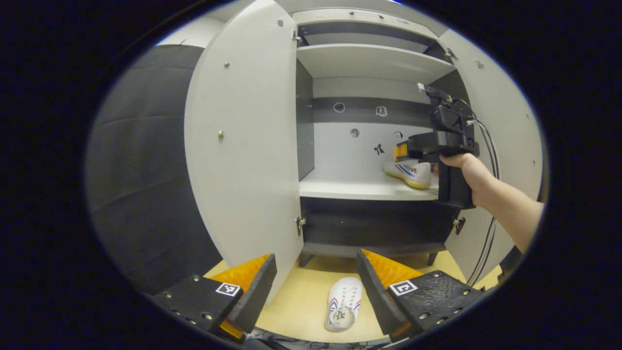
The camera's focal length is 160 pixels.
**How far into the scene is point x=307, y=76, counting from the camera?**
43.4 centimeters.

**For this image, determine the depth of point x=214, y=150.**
13.7 centimeters.

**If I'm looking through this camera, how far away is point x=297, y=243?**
38.6 centimeters.

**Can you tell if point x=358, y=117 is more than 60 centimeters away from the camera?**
No.

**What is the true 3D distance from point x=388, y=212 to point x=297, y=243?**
38.8 centimeters.

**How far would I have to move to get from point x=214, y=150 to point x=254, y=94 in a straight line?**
11.6 centimeters.

